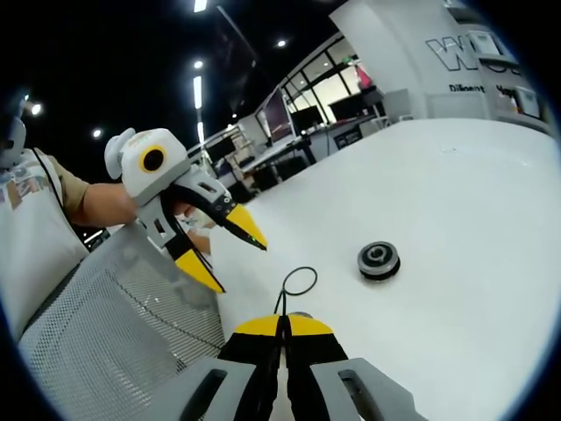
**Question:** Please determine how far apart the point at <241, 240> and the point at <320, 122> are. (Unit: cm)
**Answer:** 257.2

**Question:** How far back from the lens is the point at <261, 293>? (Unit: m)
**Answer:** 0.221

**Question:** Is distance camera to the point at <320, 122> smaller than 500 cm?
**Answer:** yes

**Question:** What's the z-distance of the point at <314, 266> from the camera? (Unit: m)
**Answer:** 0.221

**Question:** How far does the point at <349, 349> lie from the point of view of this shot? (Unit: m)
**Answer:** 0.116

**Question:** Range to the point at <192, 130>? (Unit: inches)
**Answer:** 149.1

